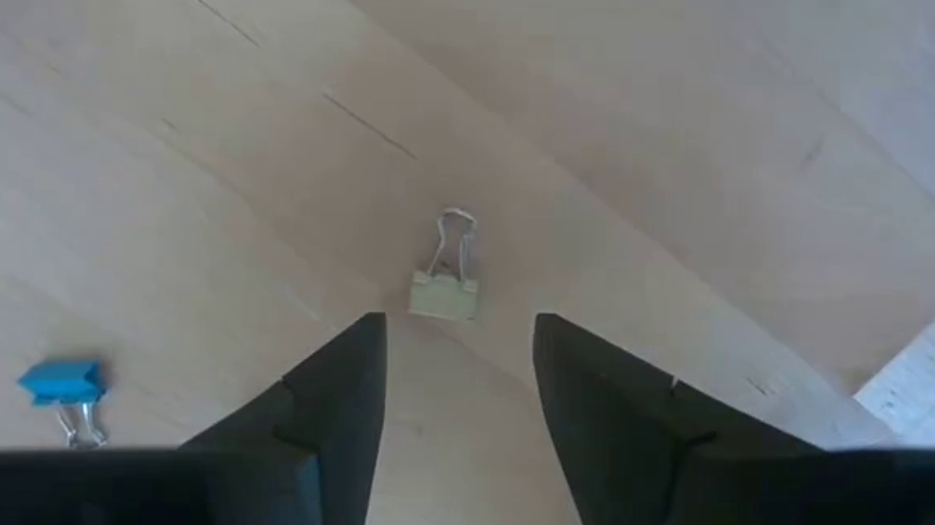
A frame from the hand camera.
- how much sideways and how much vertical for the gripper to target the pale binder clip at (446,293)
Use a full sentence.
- To point right at the pale binder clip at (446,293), I need to shift 0.6 centimeters to the left and 0.4 centimeters up.
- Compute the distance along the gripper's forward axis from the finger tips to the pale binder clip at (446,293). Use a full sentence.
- For the fingertips to be even with the pale binder clip at (446,293), the arm must advance 1.4 centimeters.
